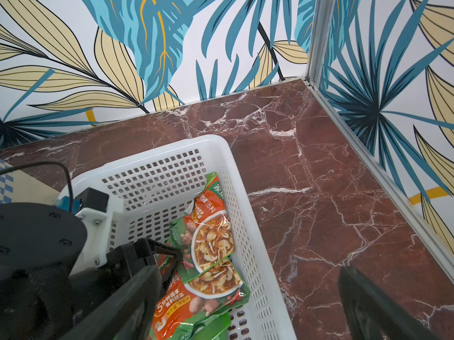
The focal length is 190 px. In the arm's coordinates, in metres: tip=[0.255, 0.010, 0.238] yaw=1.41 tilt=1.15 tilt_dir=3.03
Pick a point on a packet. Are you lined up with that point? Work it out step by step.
Packet: at (202, 236)
Where the gripper would land if it went straight down: (262, 308)
Gap right in the picture ≈ -0.094 m
Gap up in the picture ≈ 0.090 m
Picture right, in the arm's axes = (cos(yaw), sin(yaw)) = (cos(1.41), sin(1.41)) = (0.160, 0.987)
Picture up, in the arm's axes = (-sin(yaw), cos(yaw)) = (-0.987, 0.160)
Move = gap right × picture right + gap up × picture up = -0.094 × (0.160, 0.987) + 0.090 × (-0.987, 0.160) = (-0.104, -0.078) m
Goal = tip + move = (0.255, 0.010) + (-0.104, -0.078) = (0.151, -0.068) m
Length of the move = √((-0.104)² + (-0.078)²) = 0.130 m
Lined up (within 0.02 m)? 0.130 ≥ 0.02, so no
